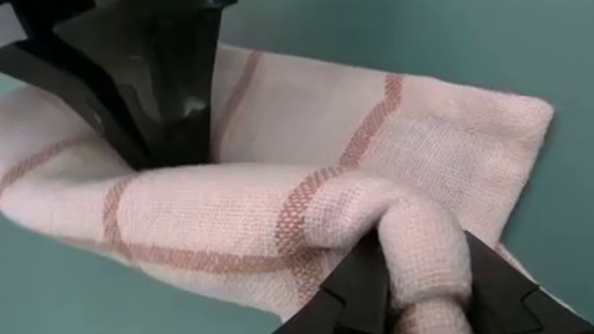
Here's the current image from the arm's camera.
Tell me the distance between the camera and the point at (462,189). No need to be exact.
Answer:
approximately 14 cm
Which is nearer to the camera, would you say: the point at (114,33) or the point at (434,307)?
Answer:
the point at (434,307)
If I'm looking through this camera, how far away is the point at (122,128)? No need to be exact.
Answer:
approximately 19 cm
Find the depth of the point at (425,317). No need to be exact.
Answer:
approximately 8 cm
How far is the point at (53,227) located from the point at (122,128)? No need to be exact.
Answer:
approximately 5 cm
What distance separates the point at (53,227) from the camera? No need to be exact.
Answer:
approximately 19 cm
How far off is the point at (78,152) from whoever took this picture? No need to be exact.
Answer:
approximately 21 cm
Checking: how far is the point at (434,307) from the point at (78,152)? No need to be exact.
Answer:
approximately 18 cm
